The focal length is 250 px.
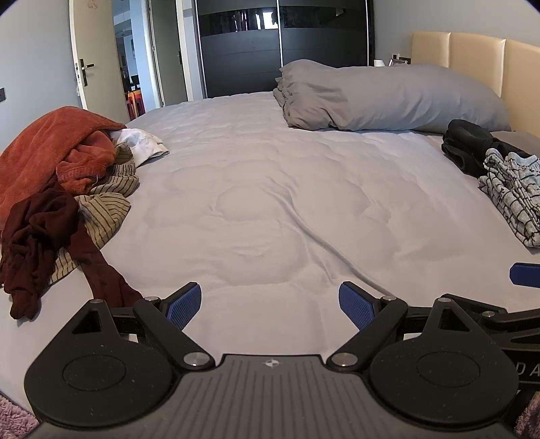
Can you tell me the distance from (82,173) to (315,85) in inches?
32.01

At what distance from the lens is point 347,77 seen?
796 mm

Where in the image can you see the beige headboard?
(473, 54)

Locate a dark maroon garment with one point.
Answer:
(44, 236)

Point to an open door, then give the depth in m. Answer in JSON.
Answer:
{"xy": [91, 68], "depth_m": 1.435}

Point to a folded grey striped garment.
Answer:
[513,199]

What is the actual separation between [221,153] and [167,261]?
1.222 feet

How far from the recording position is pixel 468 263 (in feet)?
0.881

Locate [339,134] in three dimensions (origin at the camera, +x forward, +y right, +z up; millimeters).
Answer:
(685, 199, 264)

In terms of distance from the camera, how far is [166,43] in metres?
2.890

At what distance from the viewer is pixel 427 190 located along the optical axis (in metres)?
0.423

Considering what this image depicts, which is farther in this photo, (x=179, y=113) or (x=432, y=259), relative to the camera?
(x=179, y=113)

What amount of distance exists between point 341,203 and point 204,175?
0.284 metres

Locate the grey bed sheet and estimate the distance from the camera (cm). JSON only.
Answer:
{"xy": [270, 203], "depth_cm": 40.8}

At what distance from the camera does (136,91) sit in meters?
3.159

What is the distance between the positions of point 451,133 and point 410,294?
21.45 inches

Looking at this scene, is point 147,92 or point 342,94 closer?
point 342,94

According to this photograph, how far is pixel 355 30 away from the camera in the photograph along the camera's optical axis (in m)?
1.866

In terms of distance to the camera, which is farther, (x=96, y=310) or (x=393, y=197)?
(x=393, y=197)

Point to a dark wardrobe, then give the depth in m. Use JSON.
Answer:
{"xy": [287, 44], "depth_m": 1.990}

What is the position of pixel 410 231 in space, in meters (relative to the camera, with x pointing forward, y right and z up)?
(0.332, 0.205, -0.009)

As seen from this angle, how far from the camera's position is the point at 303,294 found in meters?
0.261

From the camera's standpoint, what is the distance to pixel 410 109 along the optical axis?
0.666 metres
